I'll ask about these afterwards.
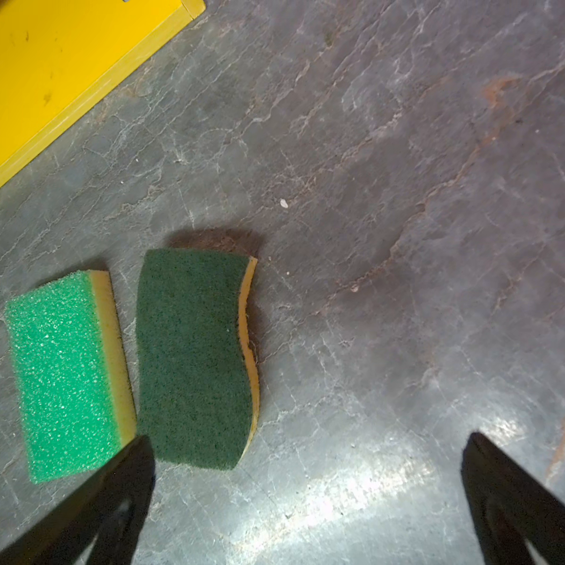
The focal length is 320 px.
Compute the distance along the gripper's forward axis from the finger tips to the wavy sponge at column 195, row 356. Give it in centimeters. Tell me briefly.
7.6 centimeters along the approach axis.
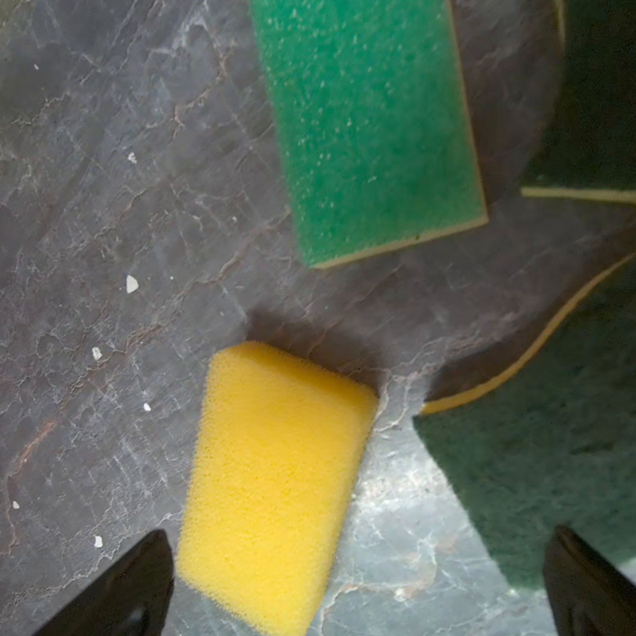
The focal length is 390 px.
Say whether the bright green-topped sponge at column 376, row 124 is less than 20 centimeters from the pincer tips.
Yes.
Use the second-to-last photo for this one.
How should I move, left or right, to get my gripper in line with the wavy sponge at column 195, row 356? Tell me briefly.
I'm going with left.
